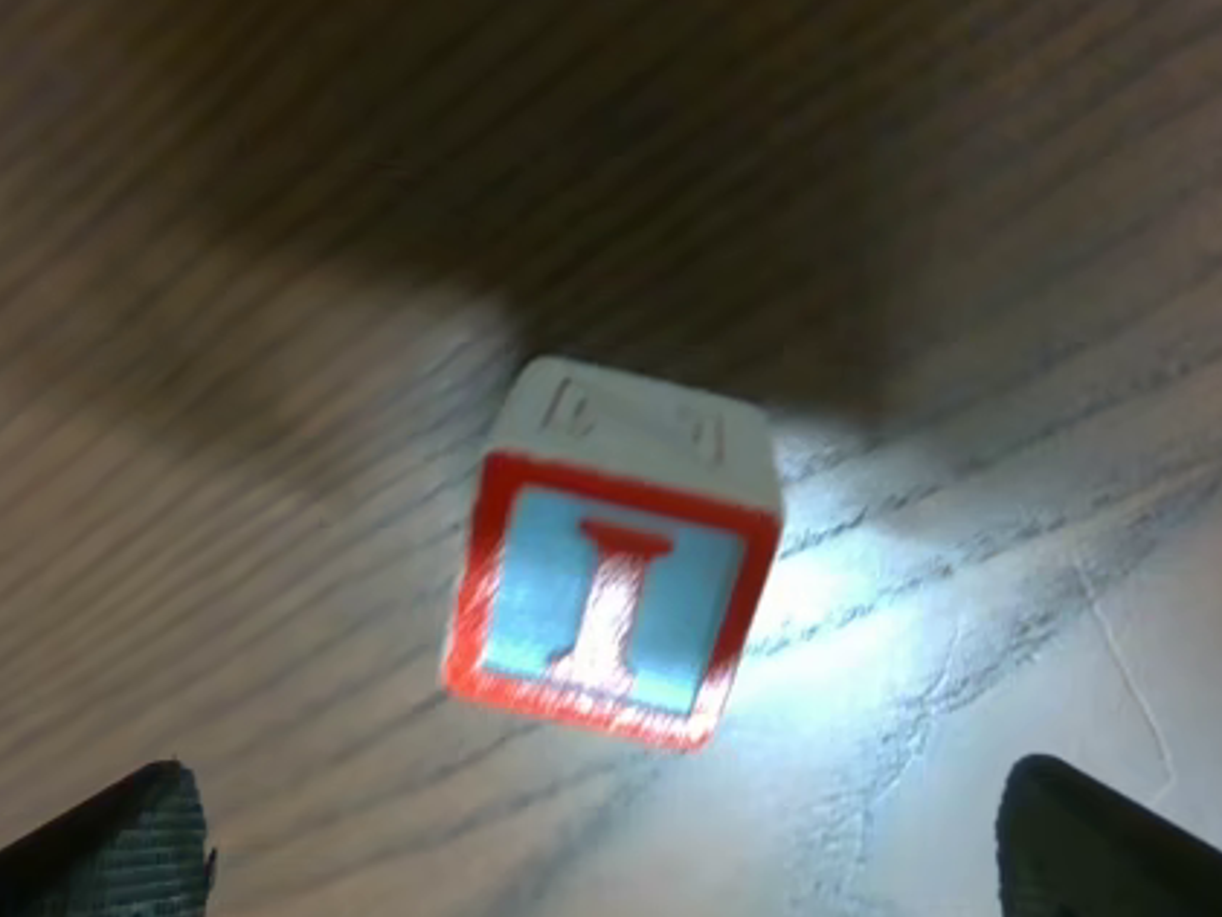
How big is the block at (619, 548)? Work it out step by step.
Real span ≈ 4.0 cm
Endpoints: (577, 723), (659, 382)
Apparent span = √((659 - 577)² + (723 - 382)²) = 351 px
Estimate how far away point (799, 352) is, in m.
0.113
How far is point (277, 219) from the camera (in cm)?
11.3
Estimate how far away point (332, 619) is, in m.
0.136
